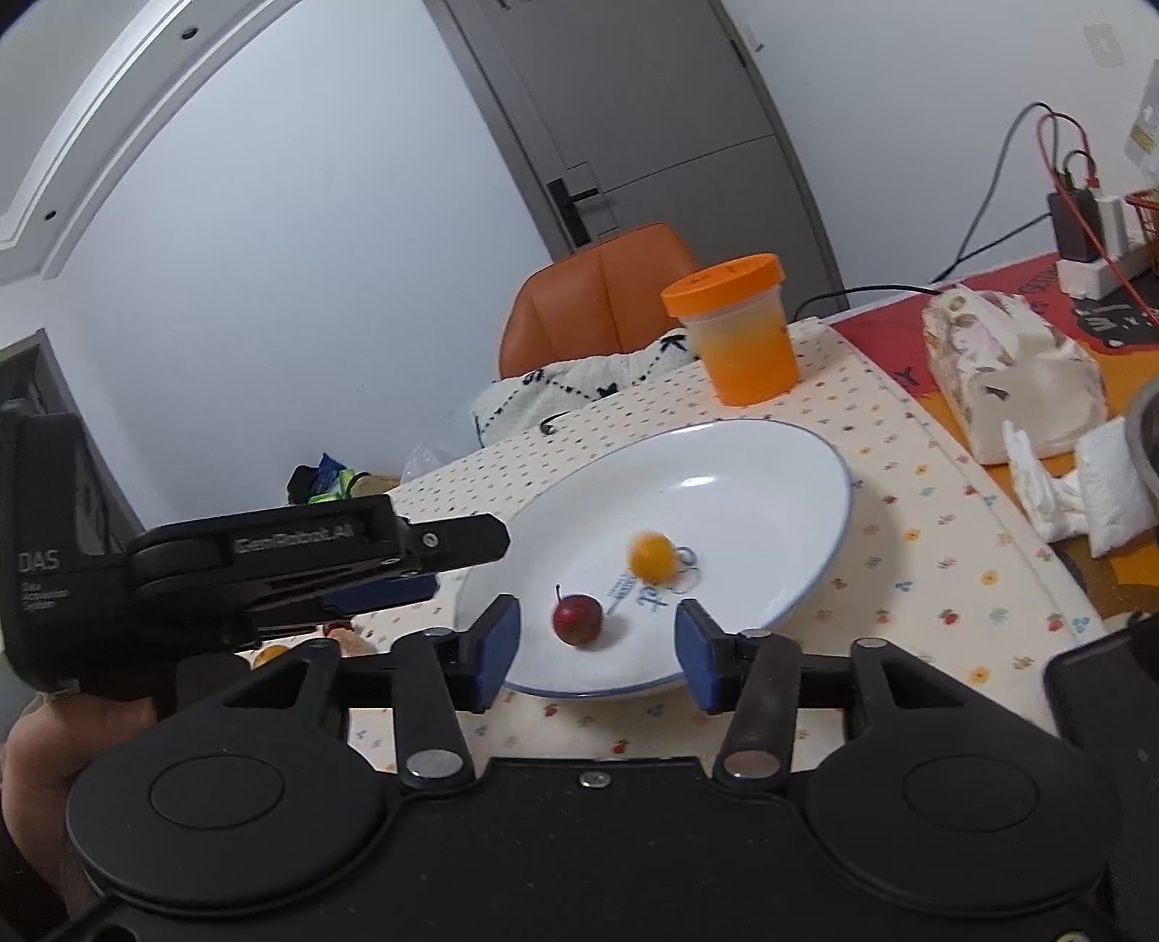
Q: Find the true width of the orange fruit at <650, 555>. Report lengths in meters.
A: approx. 0.026 m
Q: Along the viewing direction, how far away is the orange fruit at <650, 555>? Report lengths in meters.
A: approx. 0.263 m
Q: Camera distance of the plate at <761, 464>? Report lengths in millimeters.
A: approx. 290 mm
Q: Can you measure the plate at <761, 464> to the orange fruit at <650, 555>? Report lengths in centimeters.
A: approx. 8.4 cm
